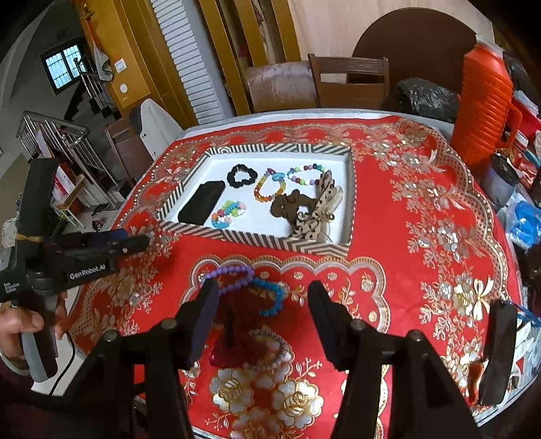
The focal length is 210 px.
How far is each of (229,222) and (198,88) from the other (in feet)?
3.614

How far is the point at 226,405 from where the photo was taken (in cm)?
17.7

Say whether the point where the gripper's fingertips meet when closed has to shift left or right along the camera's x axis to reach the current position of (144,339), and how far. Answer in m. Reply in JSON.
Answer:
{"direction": "left", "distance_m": 0.051}

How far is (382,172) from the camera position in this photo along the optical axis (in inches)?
13.65

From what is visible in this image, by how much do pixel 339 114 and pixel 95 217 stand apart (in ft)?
9.143

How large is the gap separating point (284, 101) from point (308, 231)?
959 mm

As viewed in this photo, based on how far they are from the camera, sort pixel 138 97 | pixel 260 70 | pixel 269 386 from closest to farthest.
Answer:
pixel 269 386
pixel 260 70
pixel 138 97

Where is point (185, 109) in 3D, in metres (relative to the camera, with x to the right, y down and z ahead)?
(-0.483, -0.775, 1.097)

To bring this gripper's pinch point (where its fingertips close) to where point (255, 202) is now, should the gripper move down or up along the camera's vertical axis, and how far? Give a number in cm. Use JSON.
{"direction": "up", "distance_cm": 8.6}

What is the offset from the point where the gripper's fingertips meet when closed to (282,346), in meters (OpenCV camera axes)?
(0.023, 0.097, 0.082)

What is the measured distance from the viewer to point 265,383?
0.189 meters

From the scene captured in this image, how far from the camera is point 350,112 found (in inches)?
21.03

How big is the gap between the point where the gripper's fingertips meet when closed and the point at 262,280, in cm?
14.0

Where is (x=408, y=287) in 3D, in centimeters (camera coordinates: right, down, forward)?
(19.4, 7.4, 21.4)

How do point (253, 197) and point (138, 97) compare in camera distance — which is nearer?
point (253, 197)

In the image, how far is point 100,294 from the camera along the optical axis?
315 mm

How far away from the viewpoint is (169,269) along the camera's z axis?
31.8cm

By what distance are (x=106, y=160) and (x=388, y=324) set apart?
267.8cm

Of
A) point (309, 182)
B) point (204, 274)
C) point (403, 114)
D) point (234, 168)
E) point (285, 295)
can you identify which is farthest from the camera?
point (403, 114)

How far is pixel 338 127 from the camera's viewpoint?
1.592 ft

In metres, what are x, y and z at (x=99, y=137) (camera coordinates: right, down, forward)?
(-2.430, -1.396, 2.152)

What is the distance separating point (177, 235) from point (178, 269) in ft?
0.245

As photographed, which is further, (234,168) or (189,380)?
(234,168)

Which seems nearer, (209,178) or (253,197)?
(253,197)

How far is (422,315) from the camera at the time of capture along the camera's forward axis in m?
0.186

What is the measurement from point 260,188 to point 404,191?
0.274 meters

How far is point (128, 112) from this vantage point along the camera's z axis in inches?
33.05
